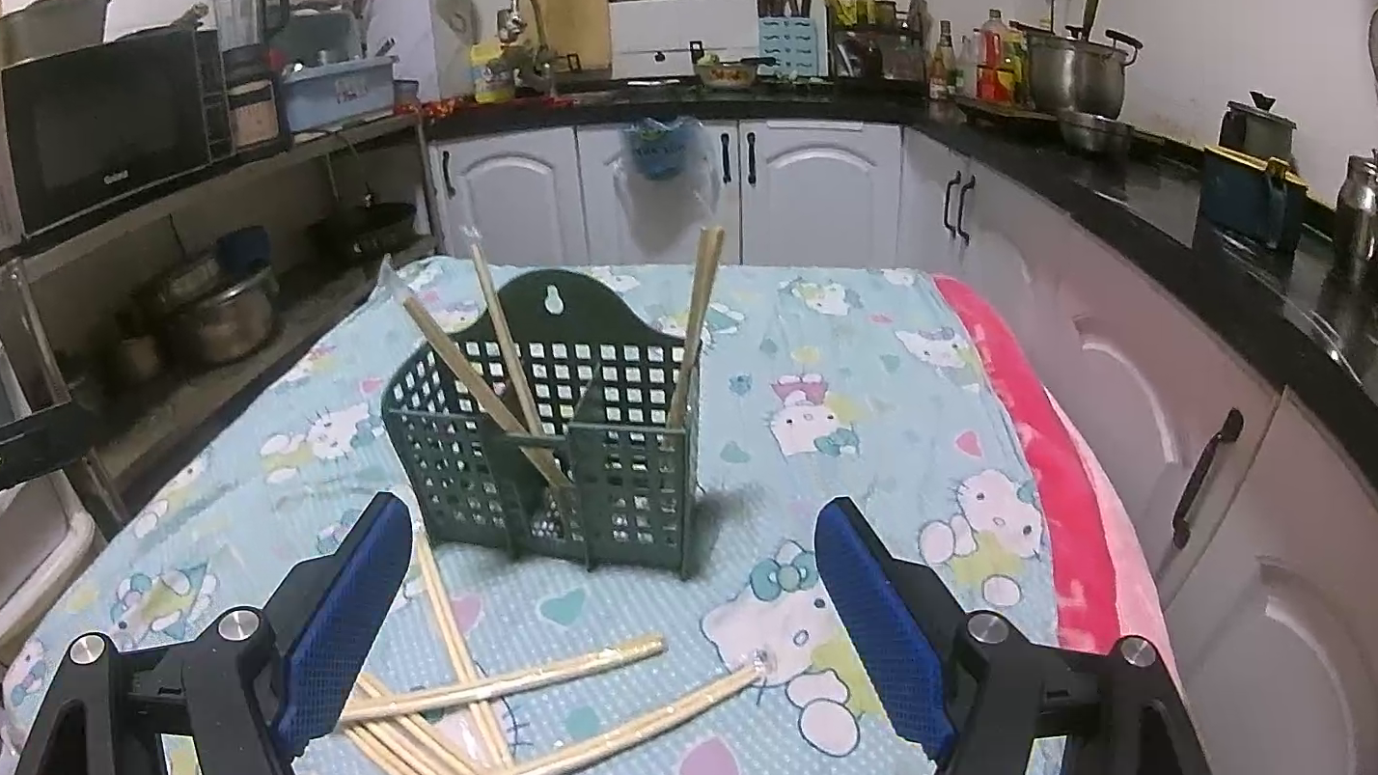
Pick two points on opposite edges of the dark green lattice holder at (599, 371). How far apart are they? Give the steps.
True span: about 17.5 cm
Edges: (531, 554), (556, 270)
Apparent span = sqrt((556 - 531)^2 + (554 - 270)^2) = 285 px
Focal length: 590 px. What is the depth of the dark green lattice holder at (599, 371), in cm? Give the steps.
Distance = focal length * true span / apparent span = 590 * 17.5 / 285 = 36.2 cm
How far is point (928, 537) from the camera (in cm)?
32.4
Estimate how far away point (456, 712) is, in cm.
25.5
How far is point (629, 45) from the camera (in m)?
1.79
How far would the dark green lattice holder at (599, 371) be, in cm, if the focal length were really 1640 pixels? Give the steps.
Distance = focal length * true span / apparent span = 1640 * 17.5 / 285 = 100.7 cm
